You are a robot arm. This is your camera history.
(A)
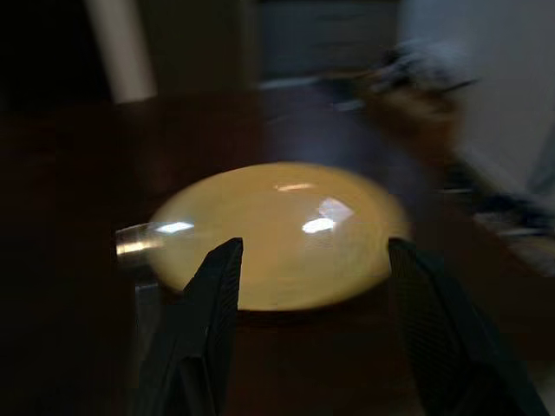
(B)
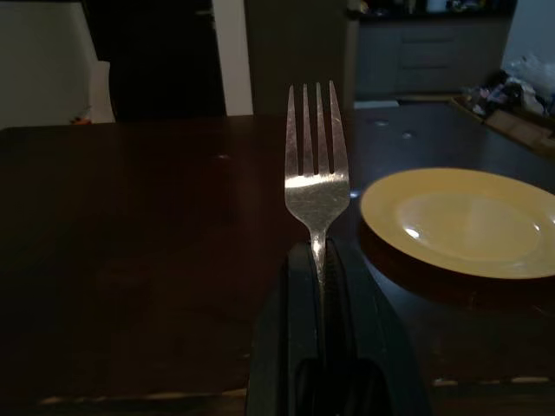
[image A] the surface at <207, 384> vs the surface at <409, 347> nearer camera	The surface at <207, 384>
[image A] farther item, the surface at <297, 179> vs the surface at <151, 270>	The surface at <297, 179>
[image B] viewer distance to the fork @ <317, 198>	12.1 centimetres
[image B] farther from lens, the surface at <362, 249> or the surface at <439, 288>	The surface at <362, 249>
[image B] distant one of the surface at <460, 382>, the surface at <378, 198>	The surface at <378, 198>
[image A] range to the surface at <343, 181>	34.1 centimetres
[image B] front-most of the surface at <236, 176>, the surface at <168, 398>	The surface at <168, 398>
